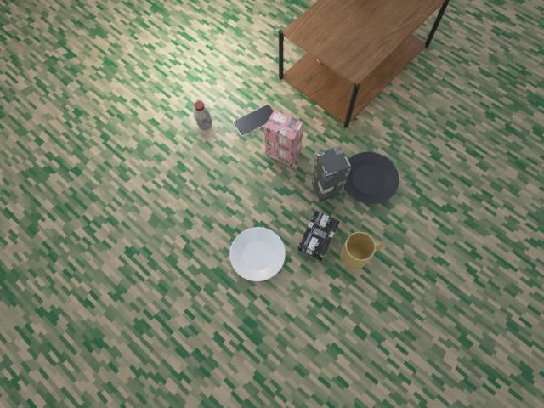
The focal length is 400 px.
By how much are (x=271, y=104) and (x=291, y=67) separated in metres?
0.163

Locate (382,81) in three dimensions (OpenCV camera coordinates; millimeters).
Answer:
(383, -428, 1408)

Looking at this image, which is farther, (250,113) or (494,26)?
(494,26)

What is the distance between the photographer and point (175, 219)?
4.096 ft

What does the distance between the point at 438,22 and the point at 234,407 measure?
1.354 metres

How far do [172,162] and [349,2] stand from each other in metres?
0.758

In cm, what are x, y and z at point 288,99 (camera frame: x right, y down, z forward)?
(5.7, -36.1, 140.1)

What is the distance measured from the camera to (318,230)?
116.5 centimetres

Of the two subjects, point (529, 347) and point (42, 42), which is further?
point (42, 42)

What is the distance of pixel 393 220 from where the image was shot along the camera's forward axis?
4.037ft

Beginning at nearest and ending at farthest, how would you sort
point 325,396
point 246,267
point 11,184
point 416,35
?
point 325,396 < point 246,267 < point 11,184 < point 416,35

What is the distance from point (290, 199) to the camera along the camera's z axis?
1264 mm

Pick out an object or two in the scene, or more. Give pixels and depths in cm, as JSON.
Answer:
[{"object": "plate", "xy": [371, 178], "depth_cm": 128.0}, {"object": "mug", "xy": [359, 250], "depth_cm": 119.5}, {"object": "box", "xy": [318, 235], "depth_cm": 115.9}]

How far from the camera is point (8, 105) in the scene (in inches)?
55.91

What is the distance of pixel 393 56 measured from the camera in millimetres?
1446

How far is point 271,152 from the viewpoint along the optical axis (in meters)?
1.287

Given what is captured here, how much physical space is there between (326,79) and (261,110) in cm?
26.0

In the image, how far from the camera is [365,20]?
1245mm
